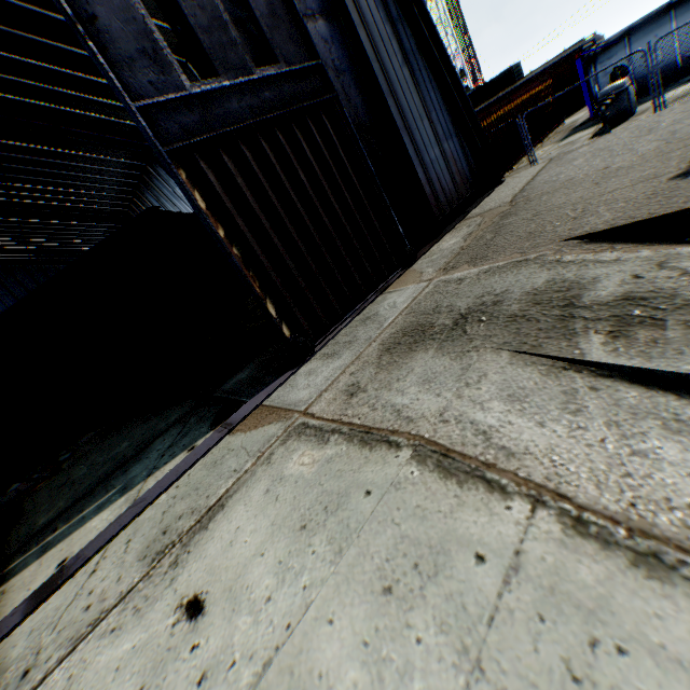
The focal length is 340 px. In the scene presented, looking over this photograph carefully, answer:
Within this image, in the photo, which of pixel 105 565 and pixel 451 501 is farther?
pixel 105 565

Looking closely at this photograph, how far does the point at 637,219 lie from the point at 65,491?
12.2m

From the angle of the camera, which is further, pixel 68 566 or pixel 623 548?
pixel 68 566

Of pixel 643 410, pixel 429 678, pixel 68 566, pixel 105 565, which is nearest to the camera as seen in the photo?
pixel 429 678

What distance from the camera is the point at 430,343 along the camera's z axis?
5.00m

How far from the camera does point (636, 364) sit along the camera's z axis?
326 centimetres

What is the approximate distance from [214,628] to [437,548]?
75.1 inches

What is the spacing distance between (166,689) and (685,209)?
7561 millimetres

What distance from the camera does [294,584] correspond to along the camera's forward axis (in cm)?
273

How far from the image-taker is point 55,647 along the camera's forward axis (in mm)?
3543

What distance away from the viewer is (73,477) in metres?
8.54

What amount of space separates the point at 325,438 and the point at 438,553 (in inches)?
79.1

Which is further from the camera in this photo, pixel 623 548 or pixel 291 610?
pixel 291 610

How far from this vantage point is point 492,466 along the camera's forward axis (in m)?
2.98

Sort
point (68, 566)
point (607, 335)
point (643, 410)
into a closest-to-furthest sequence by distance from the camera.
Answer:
point (643, 410)
point (607, 335)
point (68, 566)

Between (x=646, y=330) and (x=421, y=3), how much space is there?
11.9m

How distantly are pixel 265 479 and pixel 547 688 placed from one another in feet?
10.2

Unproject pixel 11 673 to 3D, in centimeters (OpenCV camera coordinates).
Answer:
(-343, 338, 355)

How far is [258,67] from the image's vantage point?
23.1ft

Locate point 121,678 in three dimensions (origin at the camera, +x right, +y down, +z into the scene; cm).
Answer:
(-182, 272, 281)

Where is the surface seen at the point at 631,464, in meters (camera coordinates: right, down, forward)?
(2.23, 0.93, 2.69)

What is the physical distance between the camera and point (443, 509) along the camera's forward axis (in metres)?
2.80

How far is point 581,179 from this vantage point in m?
8.06
